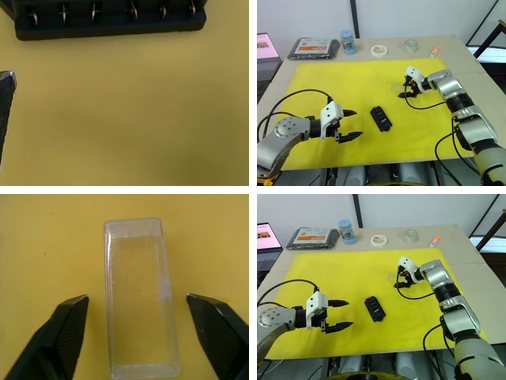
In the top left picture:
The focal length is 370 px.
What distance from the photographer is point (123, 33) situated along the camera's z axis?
0.567ft

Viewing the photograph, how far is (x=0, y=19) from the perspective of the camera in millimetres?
180

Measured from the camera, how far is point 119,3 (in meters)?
0.16

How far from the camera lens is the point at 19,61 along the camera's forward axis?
0.17 meters

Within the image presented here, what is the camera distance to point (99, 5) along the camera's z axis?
0.533ft

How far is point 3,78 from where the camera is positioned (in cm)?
9.0

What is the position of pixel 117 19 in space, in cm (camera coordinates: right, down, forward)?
(-0.4, -3.5, 16.9)

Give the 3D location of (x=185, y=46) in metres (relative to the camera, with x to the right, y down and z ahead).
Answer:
(0.030, -0.023, 0.184)

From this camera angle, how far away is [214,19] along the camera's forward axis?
0.19 metres

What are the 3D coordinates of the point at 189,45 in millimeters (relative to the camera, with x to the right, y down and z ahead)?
(33, -24, 184)

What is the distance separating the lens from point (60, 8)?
16.0cm

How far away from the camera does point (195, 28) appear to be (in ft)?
0.59
